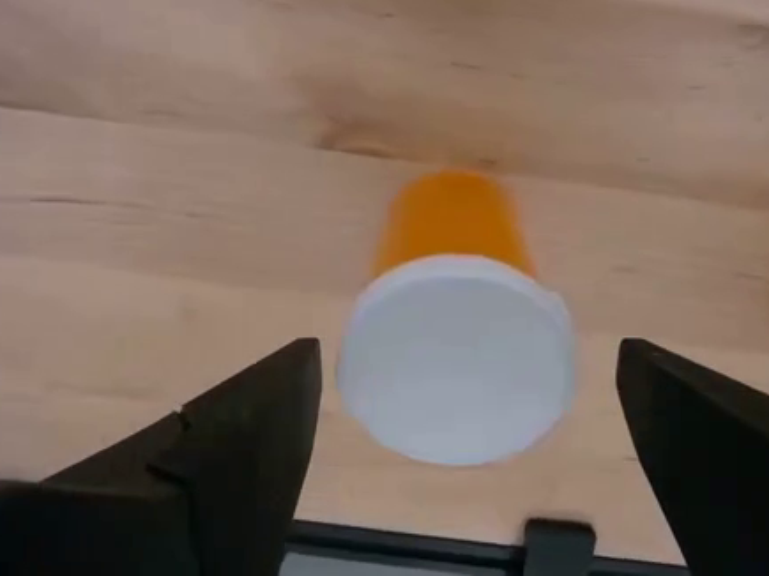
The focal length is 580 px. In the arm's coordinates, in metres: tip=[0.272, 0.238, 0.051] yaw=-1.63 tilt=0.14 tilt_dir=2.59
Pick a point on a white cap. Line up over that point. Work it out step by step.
White cap: pixel (455, 371)
Spot straight below the gripper: (476, 359)
Offset right in the image: about -0.003 m
Offset up in the image: about 0.001 m
Image right, in the arm's axes = (cos(yaw), sin(yaw)) = (cos(-1.63), sin(-1.63)) = (-0.059, -0.998)
Image up, in the arm's axes = (-sin(yaw), cos(yaw)) = (0.998, -0.059)
Move = offset right * image right + offset up * image up = -0.003 * (-0.059, -0.998) + 0.001 * (0.998, -0.059) = (0.001, 0.003) m
Goal = tip + move = (0.272, 0.238) + (0.001, 0.003) = (0.273, 0.241) m
Distance to move = sqrt(0.001^2 + 0.003^2) = 0.003 m
Already lined up (within 0.02 m)? 0.003 < 0.02, so yes
